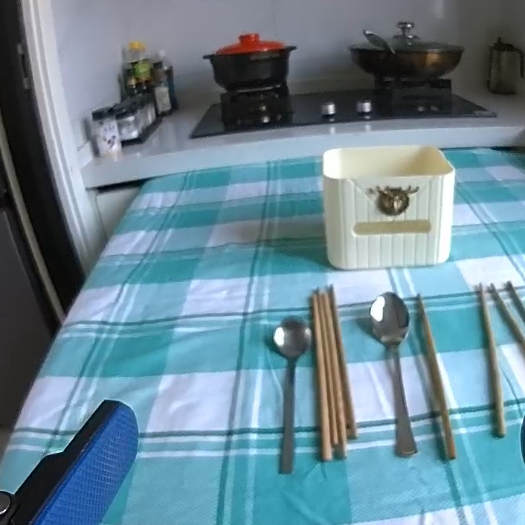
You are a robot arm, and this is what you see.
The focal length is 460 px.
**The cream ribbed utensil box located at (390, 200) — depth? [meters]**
0.538 m

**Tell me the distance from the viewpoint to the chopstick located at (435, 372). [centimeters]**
41.8 cm

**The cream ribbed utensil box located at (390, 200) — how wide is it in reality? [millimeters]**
156 mm

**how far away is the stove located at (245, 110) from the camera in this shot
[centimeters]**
112.2 cm

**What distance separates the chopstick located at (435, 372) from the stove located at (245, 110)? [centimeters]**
92.6 cm

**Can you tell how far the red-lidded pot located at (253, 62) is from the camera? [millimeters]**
1065 mm

